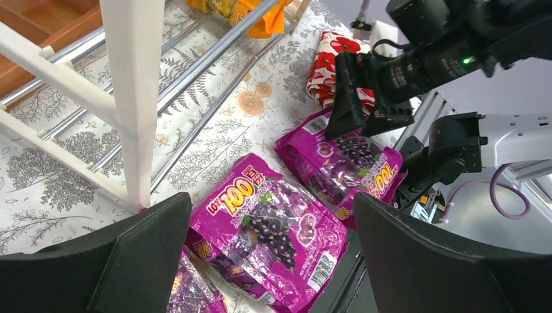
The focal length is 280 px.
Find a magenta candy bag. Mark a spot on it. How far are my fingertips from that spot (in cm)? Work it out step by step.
Where the fingertips would meet: pixel (273, 195), depth ≈ 14.9 cm
Magenta candy bag: pixel (267, 235), depth ≈ 30.5 cm
Ahead = object depth - fingertip depth = 30.5 - 14.9 = 15.6 cm
Right of the fingertips ≈ -0.9 cm
Down from the fingertips ≈ 6.3 cm
Total distance = sqrt(ahead^2 + right^2 + down^2) = sqrt(15.6^2 + (-0.9)^2 + 6.3^2) = 16.8 cm
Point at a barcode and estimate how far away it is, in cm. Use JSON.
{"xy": [319, 278], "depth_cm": 30.5}
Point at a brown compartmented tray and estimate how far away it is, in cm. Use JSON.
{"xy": [52, 22], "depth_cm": 36.5}
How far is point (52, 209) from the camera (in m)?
0.286
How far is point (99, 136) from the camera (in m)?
0.335
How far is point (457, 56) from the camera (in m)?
0.294
